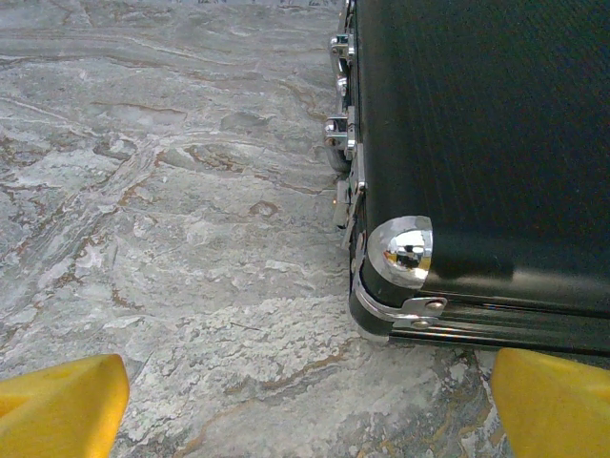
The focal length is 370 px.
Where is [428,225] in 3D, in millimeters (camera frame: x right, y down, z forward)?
(35, -1, 105)

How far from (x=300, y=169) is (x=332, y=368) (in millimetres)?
117

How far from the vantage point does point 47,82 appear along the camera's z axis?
0.871 feet

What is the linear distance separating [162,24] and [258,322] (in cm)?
29.7

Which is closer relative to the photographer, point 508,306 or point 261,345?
point 508,306

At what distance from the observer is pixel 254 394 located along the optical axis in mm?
144

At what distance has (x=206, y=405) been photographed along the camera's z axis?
141 millimetres

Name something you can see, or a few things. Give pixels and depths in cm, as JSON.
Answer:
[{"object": "chrome-cornered black box", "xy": [477, 143], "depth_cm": 13.0}]

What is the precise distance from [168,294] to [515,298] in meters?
0.138

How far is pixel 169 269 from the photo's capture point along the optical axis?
0.176m

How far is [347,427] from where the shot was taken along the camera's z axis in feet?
0.453

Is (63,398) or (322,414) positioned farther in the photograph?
(322,414)

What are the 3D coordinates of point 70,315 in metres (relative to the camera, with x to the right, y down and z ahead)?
(-0.103, 0.037, 0.160)

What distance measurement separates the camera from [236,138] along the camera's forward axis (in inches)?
9.33

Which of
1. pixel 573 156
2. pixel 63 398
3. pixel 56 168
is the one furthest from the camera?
pixel 56 168

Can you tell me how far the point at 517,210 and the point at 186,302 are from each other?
0.135 metres

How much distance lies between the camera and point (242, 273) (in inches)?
6.96

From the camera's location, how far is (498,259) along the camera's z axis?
104 millimetres
